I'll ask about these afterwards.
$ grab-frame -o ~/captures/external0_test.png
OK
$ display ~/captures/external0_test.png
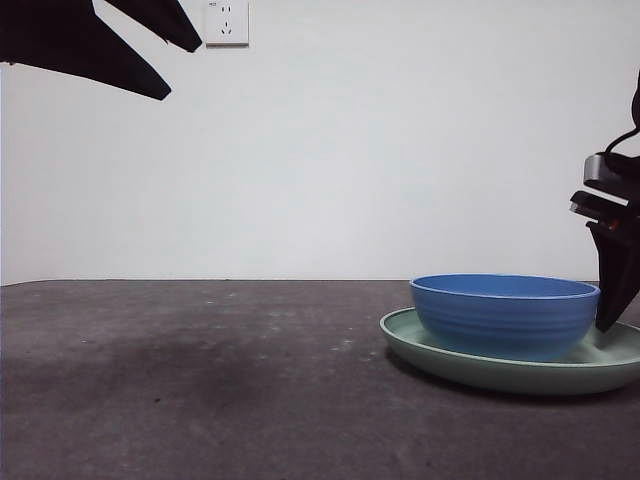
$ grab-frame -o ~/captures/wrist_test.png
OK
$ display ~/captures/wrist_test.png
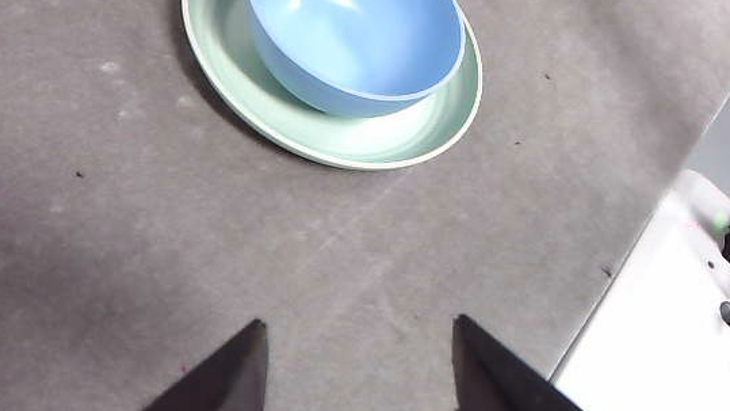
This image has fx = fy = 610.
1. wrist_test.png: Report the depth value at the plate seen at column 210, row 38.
about 36.1 cm
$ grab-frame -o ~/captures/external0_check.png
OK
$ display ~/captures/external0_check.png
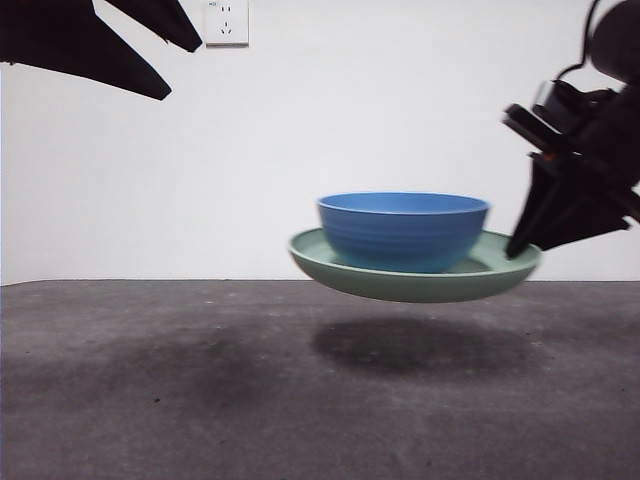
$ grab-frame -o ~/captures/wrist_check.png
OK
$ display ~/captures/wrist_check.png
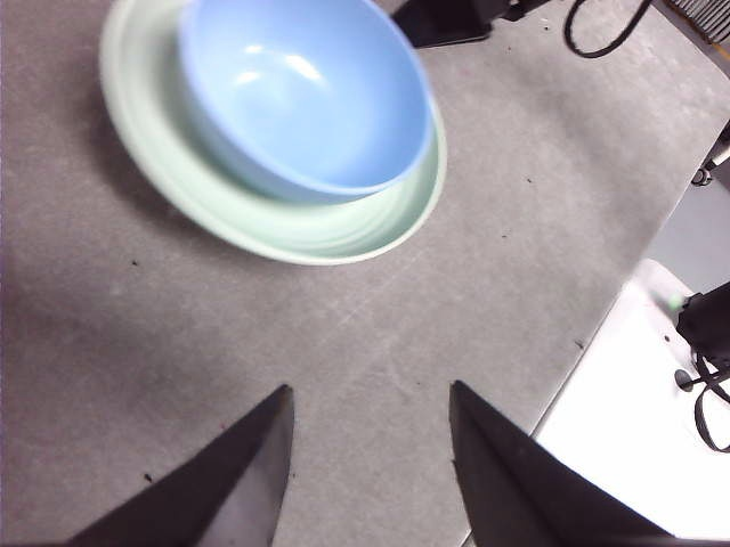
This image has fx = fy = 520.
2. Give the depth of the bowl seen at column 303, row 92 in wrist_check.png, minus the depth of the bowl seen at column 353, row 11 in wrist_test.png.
-6.5 cm
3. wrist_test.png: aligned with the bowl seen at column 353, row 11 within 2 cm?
no
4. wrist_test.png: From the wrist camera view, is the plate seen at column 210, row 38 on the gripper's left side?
yes
